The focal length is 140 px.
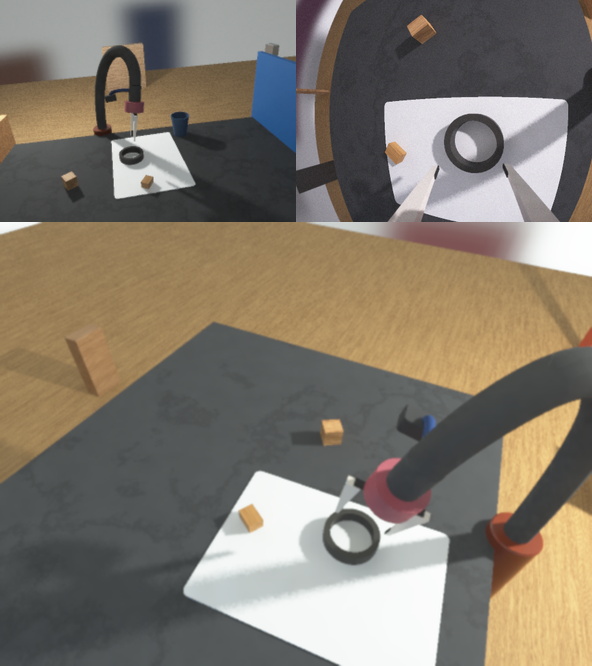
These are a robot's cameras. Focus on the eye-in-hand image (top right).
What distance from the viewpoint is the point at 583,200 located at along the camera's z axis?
1.904 feet

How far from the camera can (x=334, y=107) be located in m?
0.462

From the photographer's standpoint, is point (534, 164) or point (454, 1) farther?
point (454, 1)

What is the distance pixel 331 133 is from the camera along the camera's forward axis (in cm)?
48.8

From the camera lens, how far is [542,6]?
180 millimetres

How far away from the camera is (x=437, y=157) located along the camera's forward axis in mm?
261

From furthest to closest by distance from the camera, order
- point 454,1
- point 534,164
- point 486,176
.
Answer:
1. point 454,1
2. point 486,176
3. point 534,164

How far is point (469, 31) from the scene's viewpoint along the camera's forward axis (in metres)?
0.242

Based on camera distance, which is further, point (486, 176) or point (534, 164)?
point (486, 176)

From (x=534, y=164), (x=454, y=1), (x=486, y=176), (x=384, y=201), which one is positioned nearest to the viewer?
(x=534, y=164)

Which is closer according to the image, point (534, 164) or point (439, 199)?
point (534, 164)

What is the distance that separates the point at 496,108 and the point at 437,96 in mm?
113

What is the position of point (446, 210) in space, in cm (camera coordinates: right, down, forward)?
(-0.3, 22.1, 25.4)

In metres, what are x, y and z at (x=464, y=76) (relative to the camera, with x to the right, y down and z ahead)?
(0.037, -0.062, 0.244)

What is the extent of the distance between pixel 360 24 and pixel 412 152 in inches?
20.92

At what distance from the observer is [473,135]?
23.3 centimetres

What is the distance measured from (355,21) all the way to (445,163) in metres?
0.658

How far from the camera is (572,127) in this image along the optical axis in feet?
0.535

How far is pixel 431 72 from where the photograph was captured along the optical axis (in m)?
0.272

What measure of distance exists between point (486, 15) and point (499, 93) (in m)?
0.167

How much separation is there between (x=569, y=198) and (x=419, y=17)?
48.2 centimetres

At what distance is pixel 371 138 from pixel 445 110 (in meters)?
0.236

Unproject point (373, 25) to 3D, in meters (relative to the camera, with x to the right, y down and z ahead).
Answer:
(-0.248, -0.291, 0.373)
